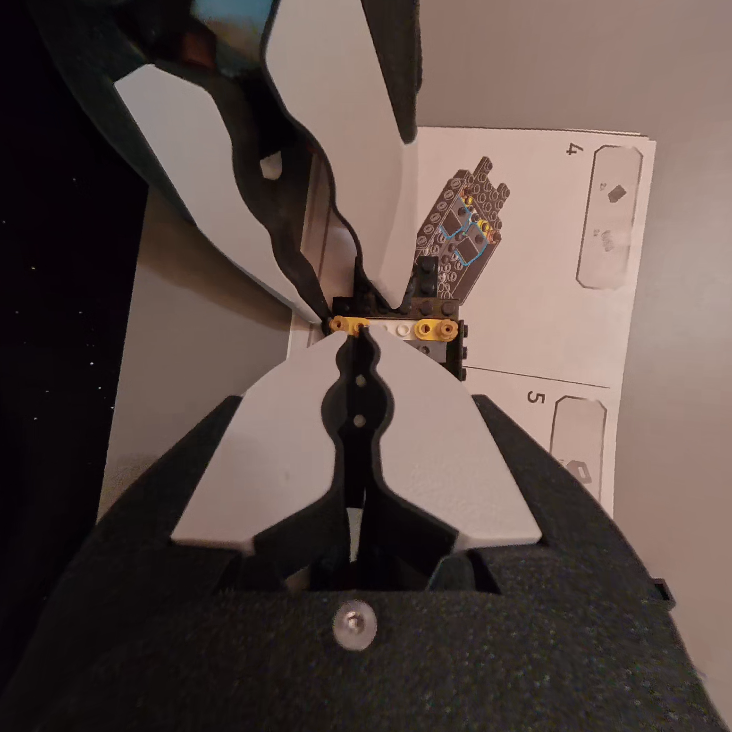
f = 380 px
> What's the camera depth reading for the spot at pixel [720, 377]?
approximately 13.7 centimetres
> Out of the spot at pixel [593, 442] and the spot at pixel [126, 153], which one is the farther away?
the spot at pixel [593, 442]
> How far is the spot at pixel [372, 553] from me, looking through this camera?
approximately 14.7 centimetres
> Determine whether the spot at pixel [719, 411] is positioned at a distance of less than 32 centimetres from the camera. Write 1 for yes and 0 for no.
1
